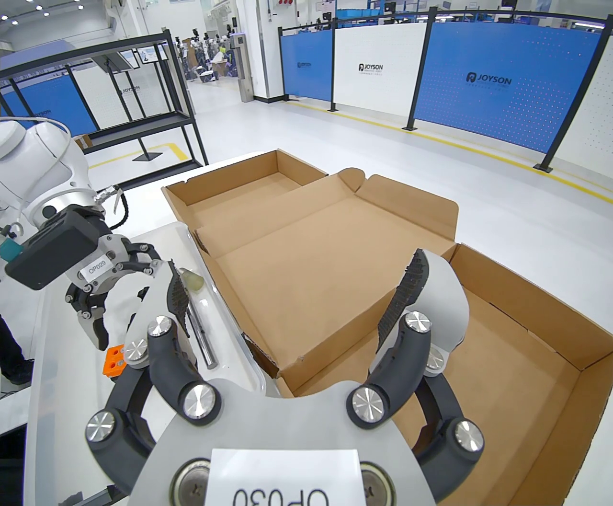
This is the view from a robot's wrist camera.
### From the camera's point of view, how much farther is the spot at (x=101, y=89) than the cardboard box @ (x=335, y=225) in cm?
290.6 cm.

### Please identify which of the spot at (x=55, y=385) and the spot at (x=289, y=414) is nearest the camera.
The spot at (x=289, y=414).

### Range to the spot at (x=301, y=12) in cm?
388.9 cm.

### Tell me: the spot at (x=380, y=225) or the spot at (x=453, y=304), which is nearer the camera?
The spot at (x=453, y=304).

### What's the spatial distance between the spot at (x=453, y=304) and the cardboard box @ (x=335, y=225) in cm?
32.0 cm.

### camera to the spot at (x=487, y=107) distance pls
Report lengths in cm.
213.2 cm.

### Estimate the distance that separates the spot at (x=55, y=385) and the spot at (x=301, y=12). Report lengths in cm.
570.1 cm.

